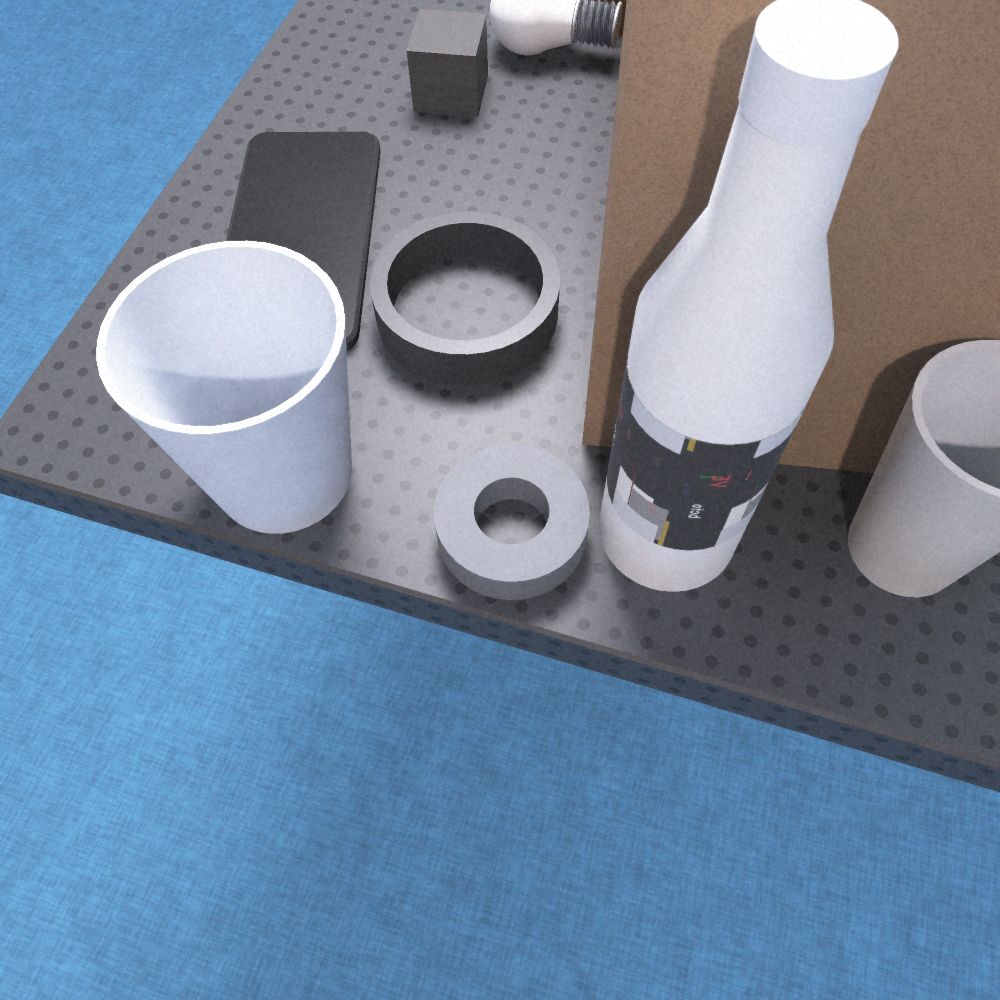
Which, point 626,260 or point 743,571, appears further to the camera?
point 743,571

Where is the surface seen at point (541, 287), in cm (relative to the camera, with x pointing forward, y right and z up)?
(44.7, 2.1, 10.6)

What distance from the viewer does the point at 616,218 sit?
29.5cm

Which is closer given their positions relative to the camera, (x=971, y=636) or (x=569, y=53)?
(x=971, y=636)

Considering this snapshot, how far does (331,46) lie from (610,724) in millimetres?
871

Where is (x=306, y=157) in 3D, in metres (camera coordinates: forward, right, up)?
(0.502, -0.109, 0.192)

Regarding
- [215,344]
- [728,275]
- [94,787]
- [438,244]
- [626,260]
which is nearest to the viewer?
[728,275]

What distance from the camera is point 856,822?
1102 millimetres

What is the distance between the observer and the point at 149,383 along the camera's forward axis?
35.1cm

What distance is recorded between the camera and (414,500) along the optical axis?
40.3cm

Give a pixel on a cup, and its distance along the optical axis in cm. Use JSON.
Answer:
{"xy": [237, 366], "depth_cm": 39.0}

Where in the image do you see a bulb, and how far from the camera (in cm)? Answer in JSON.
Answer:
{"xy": [554, 23], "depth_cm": 52.5}

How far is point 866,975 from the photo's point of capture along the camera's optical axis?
3.349ft

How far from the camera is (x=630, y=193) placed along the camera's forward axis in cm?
28.6

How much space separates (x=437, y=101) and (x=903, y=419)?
343mm

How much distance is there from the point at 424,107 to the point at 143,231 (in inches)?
6.98

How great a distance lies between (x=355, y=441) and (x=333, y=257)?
11.0 cm

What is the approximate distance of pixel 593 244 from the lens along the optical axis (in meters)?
0.478

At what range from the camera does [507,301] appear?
1.506 feet
